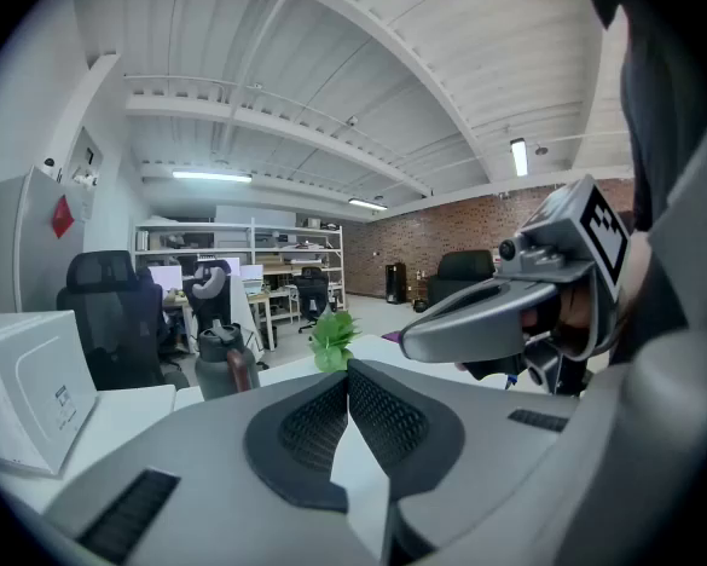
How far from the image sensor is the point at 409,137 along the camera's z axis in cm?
214.1

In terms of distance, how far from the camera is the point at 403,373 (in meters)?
0.10

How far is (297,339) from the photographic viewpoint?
102.32 inches

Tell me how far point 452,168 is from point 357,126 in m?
2.15

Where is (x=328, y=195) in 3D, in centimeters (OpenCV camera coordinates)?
(-58.6, -205.8, 396.4)

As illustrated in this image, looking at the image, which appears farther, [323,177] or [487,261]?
[323,177]

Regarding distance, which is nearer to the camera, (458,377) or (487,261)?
(458,377)

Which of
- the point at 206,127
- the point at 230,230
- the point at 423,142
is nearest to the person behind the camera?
the point at 206,127

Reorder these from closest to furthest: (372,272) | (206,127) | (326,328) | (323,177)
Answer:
(326,328), (206,127), (323,177), (372,272)

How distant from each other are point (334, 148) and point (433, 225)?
10.705ft

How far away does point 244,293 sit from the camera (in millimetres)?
1402

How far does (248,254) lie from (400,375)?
3438 millimetres

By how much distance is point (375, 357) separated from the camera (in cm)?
65.7

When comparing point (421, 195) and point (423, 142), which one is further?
point (421, 195)

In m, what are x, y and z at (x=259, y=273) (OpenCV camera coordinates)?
(-1.338, -0.120, 2.401)

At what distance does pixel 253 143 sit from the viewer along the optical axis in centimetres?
196.0

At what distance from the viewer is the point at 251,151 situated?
7.054 ft

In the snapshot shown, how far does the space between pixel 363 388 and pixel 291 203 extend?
4.38m

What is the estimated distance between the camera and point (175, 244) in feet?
8.61

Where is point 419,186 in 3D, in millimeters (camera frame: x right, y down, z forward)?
(1528, -2163, 3700)

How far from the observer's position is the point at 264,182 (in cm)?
297.5

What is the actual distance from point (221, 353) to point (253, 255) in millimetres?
2903

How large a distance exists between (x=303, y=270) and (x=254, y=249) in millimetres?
1059
